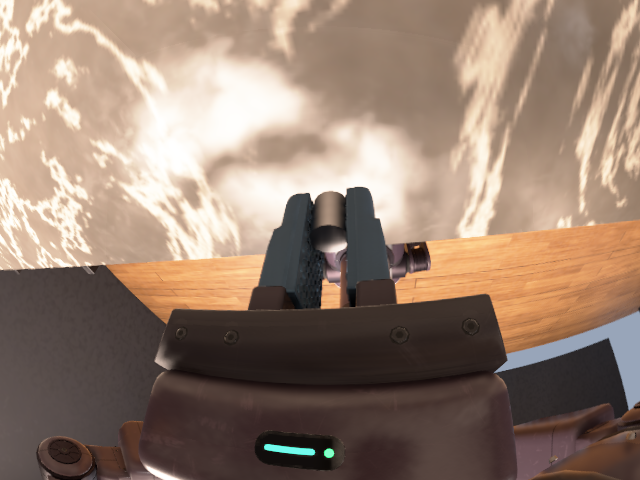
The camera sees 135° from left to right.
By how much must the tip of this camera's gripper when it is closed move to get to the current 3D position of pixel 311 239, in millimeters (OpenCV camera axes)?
(-10, 9, -22)

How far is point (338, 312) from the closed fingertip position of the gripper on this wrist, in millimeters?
70

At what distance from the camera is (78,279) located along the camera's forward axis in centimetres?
181.8

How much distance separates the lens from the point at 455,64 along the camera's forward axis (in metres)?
0.135

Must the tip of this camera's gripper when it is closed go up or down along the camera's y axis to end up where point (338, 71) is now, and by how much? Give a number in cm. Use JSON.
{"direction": "up", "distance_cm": 9.7}

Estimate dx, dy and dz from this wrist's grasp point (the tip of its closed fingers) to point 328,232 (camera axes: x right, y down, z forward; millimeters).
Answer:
(-4, 6, -25)

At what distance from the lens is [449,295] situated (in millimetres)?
2074

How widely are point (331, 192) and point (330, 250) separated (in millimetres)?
25

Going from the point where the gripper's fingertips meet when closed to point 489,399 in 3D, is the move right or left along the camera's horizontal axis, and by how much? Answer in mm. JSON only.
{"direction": "right", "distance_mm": 28}

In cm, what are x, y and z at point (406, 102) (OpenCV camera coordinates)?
(5.8, -9.2, 15.9)

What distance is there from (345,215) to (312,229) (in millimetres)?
15

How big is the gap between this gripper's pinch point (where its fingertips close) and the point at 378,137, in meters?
0.088

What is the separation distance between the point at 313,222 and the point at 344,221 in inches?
0.49

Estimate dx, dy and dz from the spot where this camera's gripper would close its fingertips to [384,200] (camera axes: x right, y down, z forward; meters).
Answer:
(0.047, -0.024, 0.090)

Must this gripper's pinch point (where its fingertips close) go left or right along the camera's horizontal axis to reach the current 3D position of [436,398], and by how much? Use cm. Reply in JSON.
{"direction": "right", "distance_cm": 1.7}

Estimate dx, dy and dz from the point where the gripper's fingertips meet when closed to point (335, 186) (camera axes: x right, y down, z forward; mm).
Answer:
(5, -34, 83)

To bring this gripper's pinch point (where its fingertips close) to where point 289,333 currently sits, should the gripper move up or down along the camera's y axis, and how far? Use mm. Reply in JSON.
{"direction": "down", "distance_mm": 33}

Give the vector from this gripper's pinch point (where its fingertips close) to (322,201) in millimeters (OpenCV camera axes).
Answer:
(-6, -7, -17)

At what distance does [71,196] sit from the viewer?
23.4 cm

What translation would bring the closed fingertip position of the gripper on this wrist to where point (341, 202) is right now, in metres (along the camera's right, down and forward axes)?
(0.002, -0.007, -0.016)
